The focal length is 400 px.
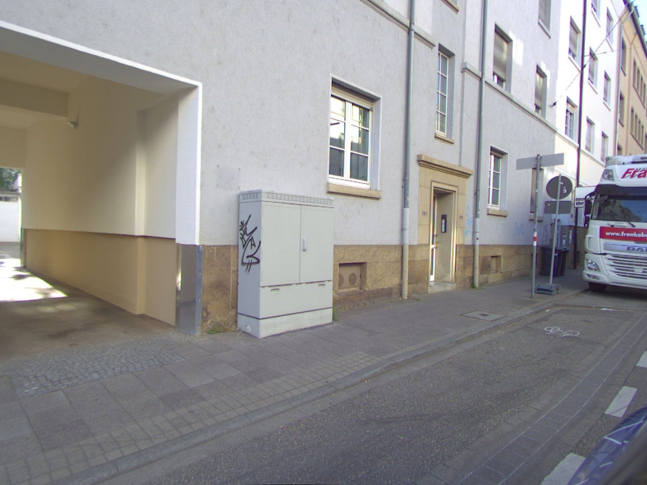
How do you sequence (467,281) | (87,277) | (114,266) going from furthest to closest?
(467,281) → (87,277) → (114,266)

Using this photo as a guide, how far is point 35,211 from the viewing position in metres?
10.8

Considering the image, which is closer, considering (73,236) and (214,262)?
(214,262)

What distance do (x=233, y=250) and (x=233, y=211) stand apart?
0.52 meters

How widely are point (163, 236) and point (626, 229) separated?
11.3 metres

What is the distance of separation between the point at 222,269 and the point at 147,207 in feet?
5.92

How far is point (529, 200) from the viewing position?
1424 cm

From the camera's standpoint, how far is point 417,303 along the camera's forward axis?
780 centimetres

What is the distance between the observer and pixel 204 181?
16.5 feet

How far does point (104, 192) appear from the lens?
6.98 metres

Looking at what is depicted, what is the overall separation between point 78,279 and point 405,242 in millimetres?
7000

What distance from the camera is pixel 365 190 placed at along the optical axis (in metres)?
7.41

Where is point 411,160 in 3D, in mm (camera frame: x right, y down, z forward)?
(1812, -1646, 8488)

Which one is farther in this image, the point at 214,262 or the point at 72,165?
the point at 72,165

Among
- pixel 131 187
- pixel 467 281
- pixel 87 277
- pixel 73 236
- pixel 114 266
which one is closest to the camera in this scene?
pixel 131 187

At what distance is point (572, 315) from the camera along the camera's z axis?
7924mm

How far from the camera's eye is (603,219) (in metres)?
11.2

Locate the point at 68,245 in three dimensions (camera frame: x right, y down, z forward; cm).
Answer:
(-580, 8, 877)

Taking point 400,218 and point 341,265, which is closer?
point 341,265

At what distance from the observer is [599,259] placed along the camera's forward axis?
11224 millimetres

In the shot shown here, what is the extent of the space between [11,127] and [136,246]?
9.07 meters

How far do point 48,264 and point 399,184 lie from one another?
9.09m

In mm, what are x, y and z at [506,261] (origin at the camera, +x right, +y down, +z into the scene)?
(5583, 556, 12753)
